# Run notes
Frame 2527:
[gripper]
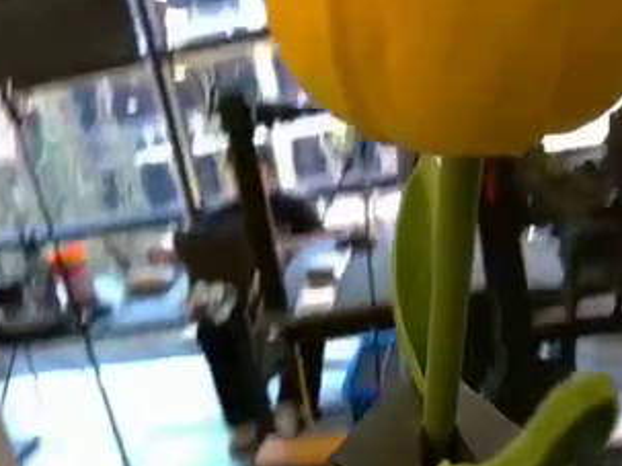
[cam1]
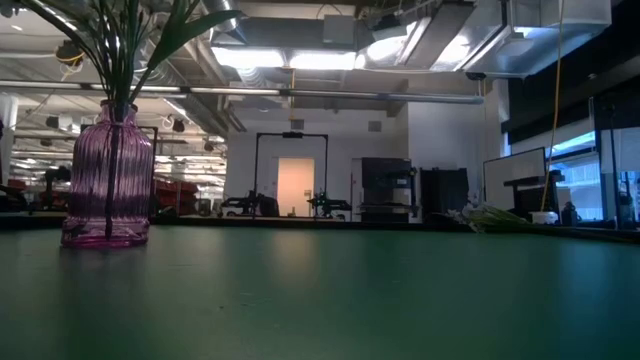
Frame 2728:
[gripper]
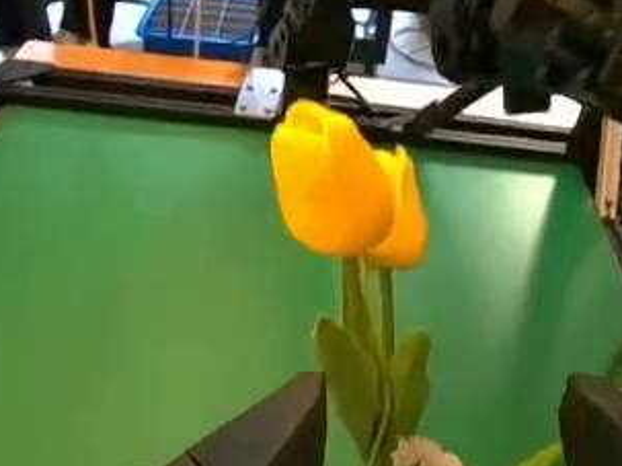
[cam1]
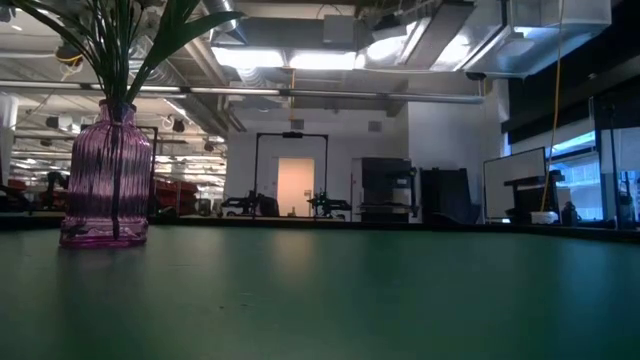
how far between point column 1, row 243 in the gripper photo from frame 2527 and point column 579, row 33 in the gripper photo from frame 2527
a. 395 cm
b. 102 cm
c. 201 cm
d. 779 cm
a.
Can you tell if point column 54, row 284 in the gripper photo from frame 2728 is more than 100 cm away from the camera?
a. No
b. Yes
a.
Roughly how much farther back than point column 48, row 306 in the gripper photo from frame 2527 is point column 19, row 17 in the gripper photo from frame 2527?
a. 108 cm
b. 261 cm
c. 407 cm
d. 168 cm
a.
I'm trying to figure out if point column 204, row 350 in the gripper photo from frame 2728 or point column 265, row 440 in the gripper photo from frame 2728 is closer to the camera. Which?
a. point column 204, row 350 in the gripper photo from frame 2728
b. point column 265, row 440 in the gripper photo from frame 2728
b.
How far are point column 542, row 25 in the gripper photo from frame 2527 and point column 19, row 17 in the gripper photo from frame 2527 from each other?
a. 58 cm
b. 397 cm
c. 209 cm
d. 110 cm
b.
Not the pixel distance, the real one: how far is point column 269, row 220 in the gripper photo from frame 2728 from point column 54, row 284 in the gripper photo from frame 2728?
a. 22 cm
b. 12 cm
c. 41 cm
a.
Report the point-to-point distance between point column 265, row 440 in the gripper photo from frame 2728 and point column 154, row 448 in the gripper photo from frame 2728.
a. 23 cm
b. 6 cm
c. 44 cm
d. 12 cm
c.
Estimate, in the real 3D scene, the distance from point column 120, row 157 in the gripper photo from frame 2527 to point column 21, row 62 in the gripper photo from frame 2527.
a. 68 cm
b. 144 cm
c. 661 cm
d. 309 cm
a.
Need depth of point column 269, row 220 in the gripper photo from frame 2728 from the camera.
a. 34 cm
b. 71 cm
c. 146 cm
b.
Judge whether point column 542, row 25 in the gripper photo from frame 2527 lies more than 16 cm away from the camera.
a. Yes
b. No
b.
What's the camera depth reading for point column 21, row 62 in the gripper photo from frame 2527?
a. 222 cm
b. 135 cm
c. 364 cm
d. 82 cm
c.
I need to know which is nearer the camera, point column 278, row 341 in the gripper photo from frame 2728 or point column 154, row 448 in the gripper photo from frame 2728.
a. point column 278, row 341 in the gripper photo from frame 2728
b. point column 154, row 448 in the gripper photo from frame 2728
b.
